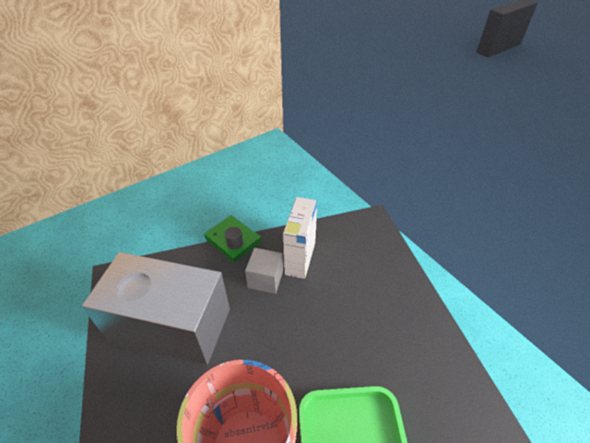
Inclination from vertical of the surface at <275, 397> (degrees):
7 degrees
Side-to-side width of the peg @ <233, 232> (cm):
2.3 centimeters
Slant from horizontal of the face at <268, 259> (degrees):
0 degrees
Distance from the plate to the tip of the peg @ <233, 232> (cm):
2.2 centimeters
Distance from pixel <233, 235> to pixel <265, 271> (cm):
7.7 centimeters
